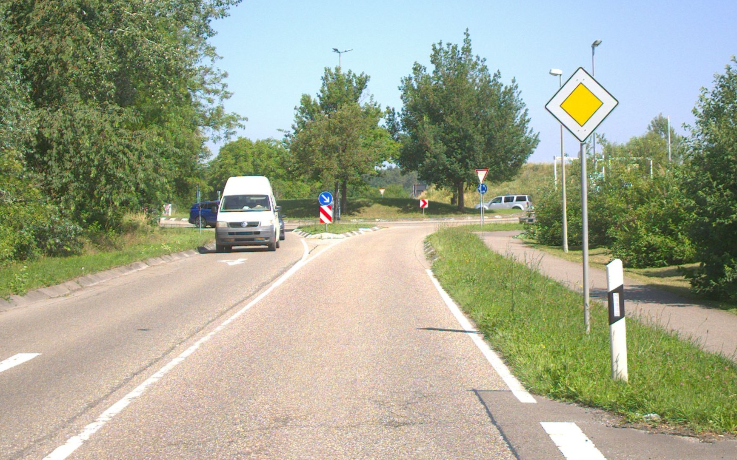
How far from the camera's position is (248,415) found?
1023 cm

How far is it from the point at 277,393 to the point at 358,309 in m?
8.51

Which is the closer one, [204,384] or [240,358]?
[204,384]

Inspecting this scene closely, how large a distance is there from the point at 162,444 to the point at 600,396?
11.5ft

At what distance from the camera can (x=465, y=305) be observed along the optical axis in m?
20.6

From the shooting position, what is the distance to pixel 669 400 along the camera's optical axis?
1014cm

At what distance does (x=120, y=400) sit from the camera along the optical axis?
1110 cm

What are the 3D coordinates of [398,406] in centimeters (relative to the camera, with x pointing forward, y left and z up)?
(1071, -22, -129)

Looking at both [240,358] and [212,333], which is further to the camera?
[212,333]

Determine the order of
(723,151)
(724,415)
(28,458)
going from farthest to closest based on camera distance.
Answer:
(723,151) → (724,415) → (28,458)

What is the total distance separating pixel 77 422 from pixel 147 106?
123ft

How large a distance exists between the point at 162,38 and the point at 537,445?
114 ft

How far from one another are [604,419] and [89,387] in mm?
4197

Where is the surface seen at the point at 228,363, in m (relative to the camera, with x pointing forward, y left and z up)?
(13.39, 1.28, -1.22)

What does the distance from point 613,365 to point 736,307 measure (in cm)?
1026

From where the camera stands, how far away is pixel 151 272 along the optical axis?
30.0 metres

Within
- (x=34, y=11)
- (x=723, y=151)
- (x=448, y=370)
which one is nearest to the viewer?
(x=448, y=370)

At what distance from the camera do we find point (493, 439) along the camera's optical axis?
924 centimetres

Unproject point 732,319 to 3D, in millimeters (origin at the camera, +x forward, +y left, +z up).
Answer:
(19951, -4987, -1215)

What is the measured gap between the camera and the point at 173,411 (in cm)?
1040

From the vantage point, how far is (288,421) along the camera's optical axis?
1003 centimetres

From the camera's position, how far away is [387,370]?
12782mm

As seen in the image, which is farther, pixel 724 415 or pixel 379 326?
pixel 379 326
